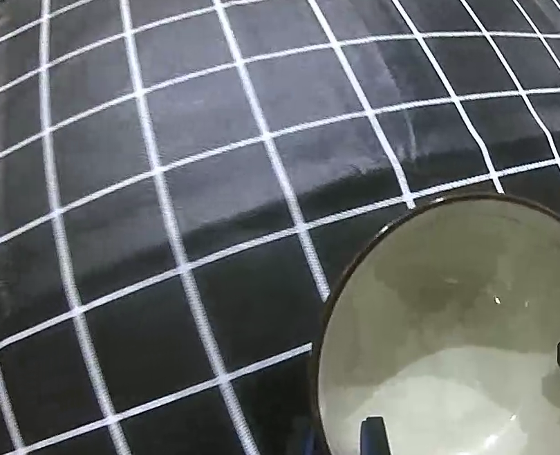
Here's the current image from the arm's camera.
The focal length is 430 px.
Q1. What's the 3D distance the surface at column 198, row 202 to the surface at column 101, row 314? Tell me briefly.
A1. Close to 6.5 centimetres.

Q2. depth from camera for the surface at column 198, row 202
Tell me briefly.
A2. Approximately 18.7 centimetres.

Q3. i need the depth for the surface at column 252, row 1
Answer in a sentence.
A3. It's roughly 23.5 centimetres from the lens.

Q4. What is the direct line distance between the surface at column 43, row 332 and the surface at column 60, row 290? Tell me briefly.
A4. 2.0 centimetres

